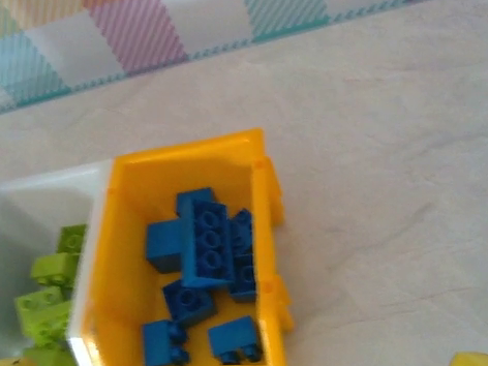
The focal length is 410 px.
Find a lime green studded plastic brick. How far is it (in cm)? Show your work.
Location: (70, 240)
Opposite edges: (68, 252), (74, 225)
Apparent span = √((74 - 68)² + (252 - 225)²) = 28 px
Actual span ≈ 2.6 cm
Depth = focal length × actual span / apparent span = 410 × 2.6 / 28 = 38.1 cm
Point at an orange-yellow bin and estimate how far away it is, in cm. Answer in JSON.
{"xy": [232, 164], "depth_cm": 30.7}
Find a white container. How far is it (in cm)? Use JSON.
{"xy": [23, 214], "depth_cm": 36.4}
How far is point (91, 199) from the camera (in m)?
0.351
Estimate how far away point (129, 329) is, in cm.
28.2
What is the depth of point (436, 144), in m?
0.333
